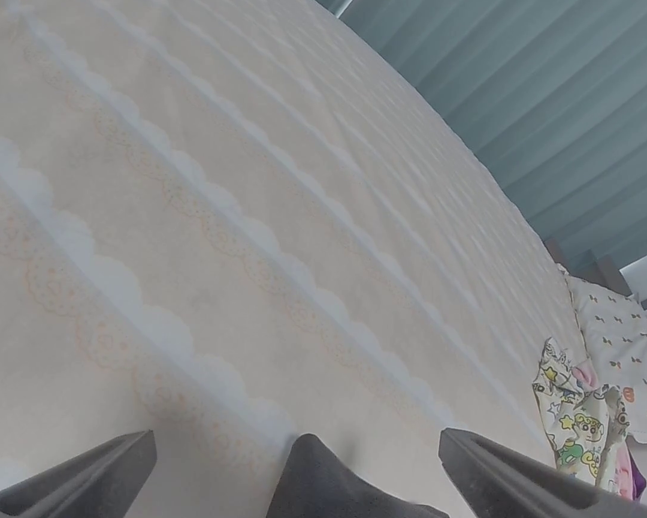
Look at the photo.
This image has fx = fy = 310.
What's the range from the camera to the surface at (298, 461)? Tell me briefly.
From the lens, the surface at (298, 461) is about 11.2 cm away.
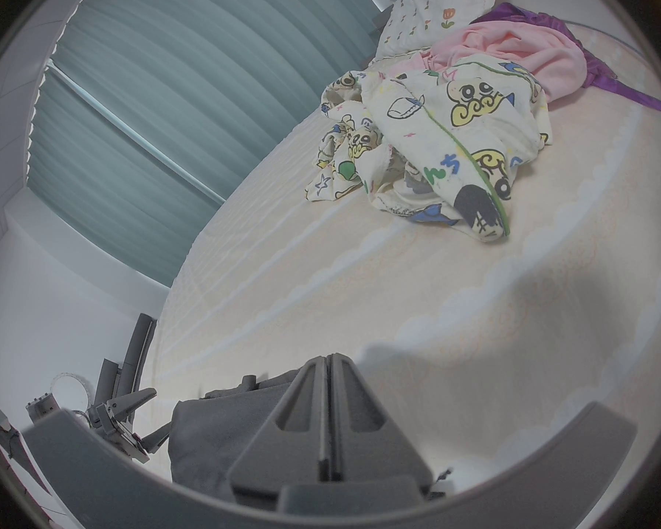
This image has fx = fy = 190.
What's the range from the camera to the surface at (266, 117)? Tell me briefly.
From the lens, the surface at (266, 117) is about 104.2 cm away.
